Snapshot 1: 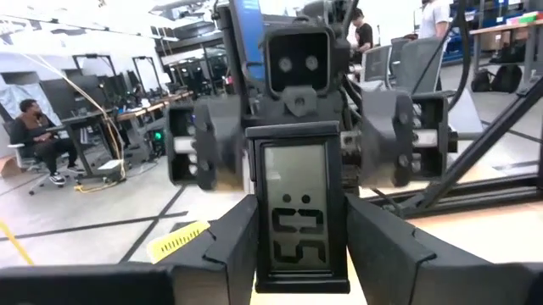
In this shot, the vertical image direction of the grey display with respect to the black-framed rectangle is up.
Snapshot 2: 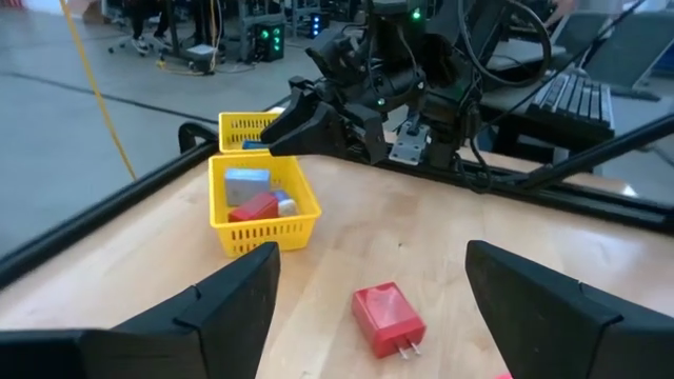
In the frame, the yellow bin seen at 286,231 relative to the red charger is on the left.
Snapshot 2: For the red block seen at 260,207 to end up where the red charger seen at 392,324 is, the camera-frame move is 5 inches to the right, 4 inches down and 4 inches back.
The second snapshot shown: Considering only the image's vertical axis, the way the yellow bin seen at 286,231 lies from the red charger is up.
